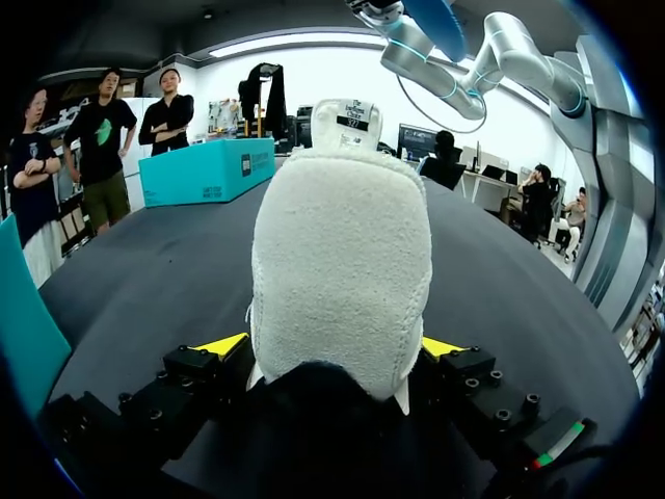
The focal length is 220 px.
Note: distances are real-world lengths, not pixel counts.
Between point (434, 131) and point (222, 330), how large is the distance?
343.3 centimetres

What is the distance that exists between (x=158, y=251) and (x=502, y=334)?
1.348ft

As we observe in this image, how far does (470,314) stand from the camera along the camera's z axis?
16.3 cm

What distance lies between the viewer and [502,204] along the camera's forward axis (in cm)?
255.3

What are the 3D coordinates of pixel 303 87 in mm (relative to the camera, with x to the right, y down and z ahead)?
(-371, -2295, 2370)

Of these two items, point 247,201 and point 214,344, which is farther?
point 247,201

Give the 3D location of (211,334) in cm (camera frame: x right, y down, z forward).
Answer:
(-8.8, 5.9, 13.8)

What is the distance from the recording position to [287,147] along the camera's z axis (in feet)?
7.964

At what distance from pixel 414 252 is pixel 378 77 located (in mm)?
3398

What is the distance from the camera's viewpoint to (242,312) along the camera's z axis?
0.530 feet

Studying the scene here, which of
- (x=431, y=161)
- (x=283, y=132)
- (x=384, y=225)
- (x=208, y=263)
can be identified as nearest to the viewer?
(x=384, y=225)

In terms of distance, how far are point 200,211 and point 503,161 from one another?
13.463ft

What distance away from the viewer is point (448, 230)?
0.341 metres

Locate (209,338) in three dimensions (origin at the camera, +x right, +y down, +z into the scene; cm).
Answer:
(-8.9, 6.1, 13.4)

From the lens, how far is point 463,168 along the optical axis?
1.718m

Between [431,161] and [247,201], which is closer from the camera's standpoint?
[247,201]

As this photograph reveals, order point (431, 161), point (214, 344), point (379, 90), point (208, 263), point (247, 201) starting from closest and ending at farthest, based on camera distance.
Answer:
point (214, 344)
point (208, 263)
point (247, 201)
point (431, 161)
point (379, 90)

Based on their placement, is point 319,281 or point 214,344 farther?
point 214,344

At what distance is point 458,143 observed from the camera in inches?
103.05

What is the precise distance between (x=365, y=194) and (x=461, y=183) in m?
3.323

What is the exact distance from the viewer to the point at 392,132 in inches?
105.45

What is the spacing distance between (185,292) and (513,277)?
0.383m

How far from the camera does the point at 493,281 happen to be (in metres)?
0.208
